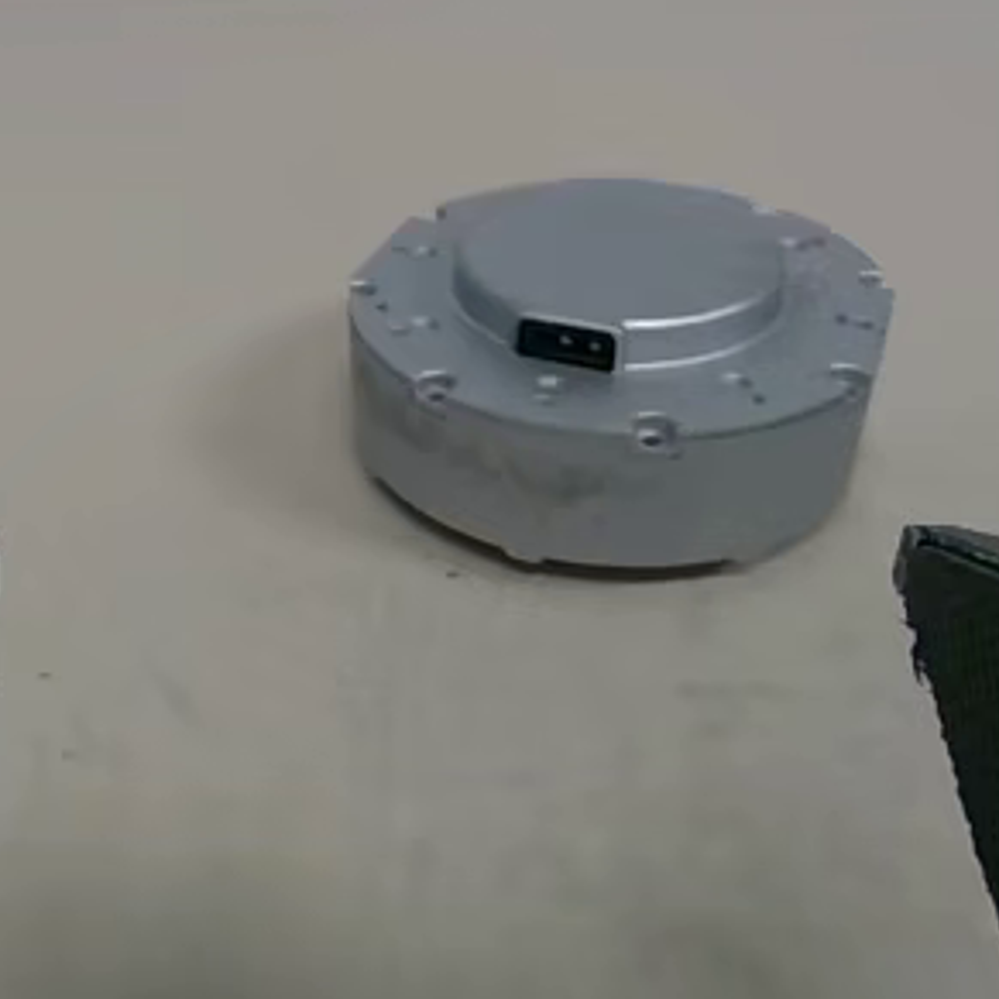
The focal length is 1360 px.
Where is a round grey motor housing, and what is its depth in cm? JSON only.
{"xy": [605, 369], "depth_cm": 19.9}
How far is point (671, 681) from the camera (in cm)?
19.6
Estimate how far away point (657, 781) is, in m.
0.179
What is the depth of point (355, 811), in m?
0.176
